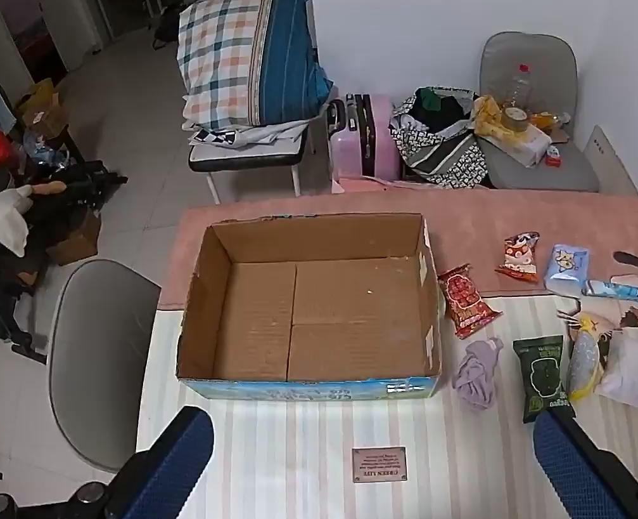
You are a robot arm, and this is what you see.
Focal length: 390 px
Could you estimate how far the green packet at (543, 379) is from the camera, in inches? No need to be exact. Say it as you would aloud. Eighteen inches.
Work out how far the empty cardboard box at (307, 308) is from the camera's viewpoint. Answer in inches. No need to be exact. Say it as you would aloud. Twenty-three inches.
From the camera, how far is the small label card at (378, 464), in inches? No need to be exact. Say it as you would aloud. Eighteen inches.
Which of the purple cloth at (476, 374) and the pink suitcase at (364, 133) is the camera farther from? The pink suitcase.
